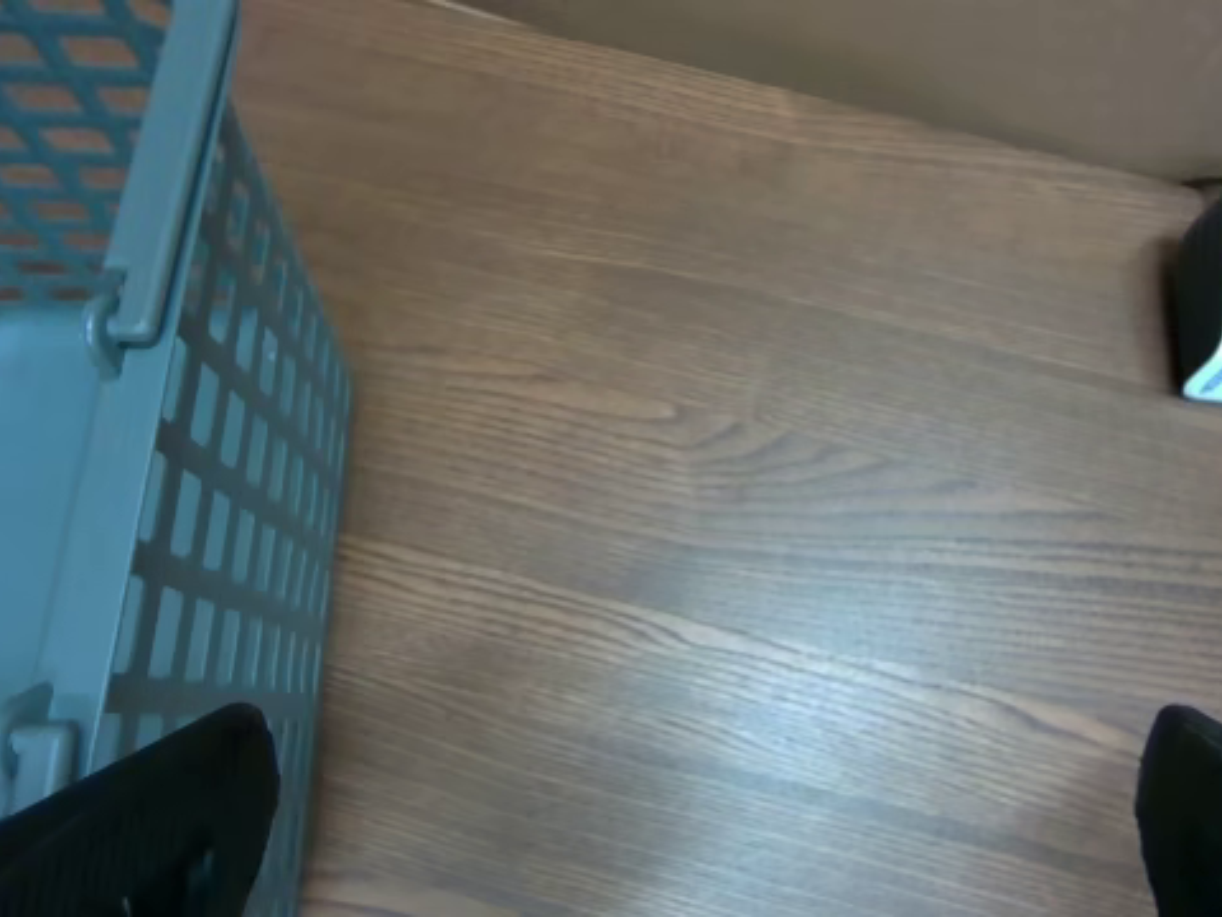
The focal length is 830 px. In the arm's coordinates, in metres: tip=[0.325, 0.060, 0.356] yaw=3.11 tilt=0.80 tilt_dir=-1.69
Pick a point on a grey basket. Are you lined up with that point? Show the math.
Grey basket: pixel (115, 383)
Spot straight below the gripper: (631, 750)
Gap right in the image ≈ -0.139 m
Gap up in the image ≈ 0.088 m
Image right, in the arm's axes = (cos(yaw), sin(yaw)) = (cos(3.11), sin(3.11)) = (-1.000, 0.032)
Image up, in the arm's axes = (-sin(yaw), cos(yaw)) = (-0.032, -1.000)
Move = gap right * image right + gap up * image up = -0.139 * (-1.000, 0.032) + 0.088 * (-0.032, -1.000) = (0.136, -0.092) m
Target = tip + move = (0.325, 0.060) + (0.136, -0.092) = (0.461, -0.032) m
Length of the move = sqrt(0.136^2 + (-0.092)^2) = 0.164 m
Lined up (within 0.02 m)? 0.164 >= 0.02, so no
